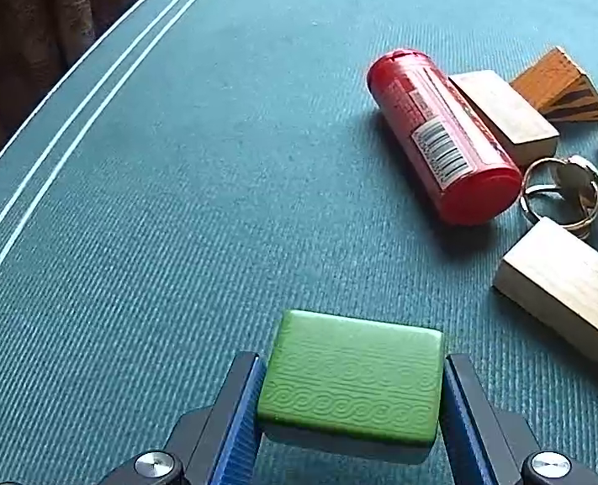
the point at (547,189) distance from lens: 20 cm
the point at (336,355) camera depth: 11 cm
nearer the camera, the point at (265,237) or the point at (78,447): the point at (78,447)
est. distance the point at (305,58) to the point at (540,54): 15 cm
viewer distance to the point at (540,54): 28 cm
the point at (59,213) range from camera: 21 cm
